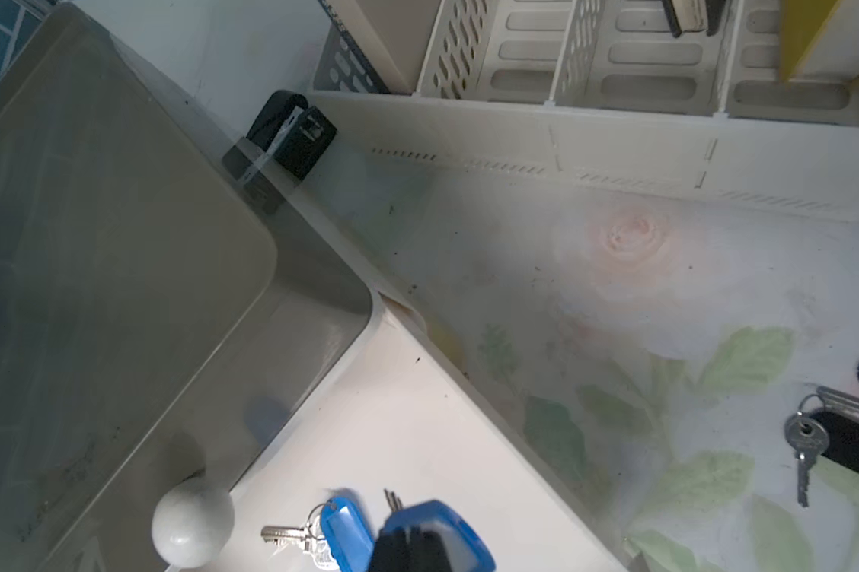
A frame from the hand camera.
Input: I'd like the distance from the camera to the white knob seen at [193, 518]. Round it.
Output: ~18 centimetres
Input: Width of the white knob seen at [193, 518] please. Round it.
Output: ~3 centimetres
